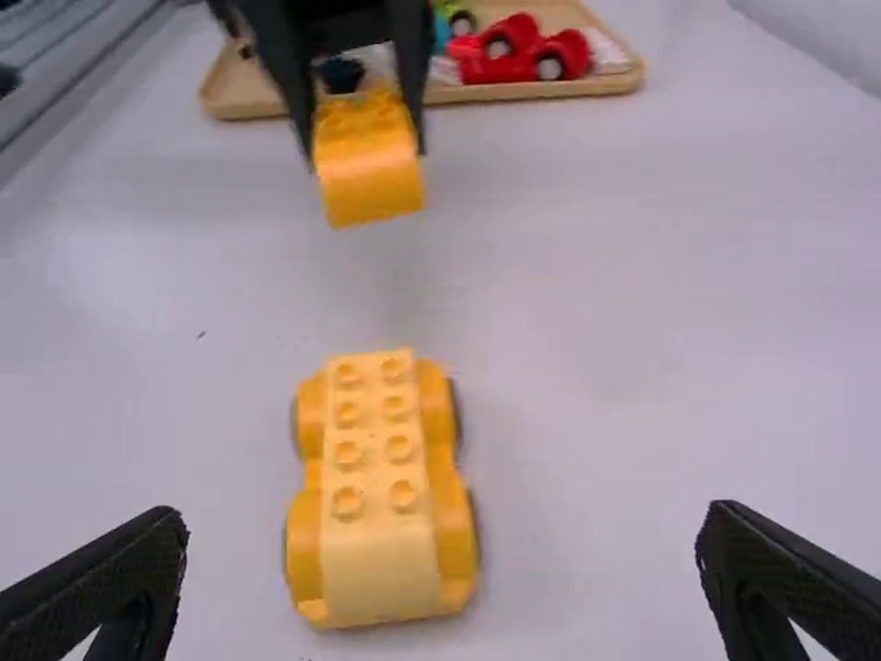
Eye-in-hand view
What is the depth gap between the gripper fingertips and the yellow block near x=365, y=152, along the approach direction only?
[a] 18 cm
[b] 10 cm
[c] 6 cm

b

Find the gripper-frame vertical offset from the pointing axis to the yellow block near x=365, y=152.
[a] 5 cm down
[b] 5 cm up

b

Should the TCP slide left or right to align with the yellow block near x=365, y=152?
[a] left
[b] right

a

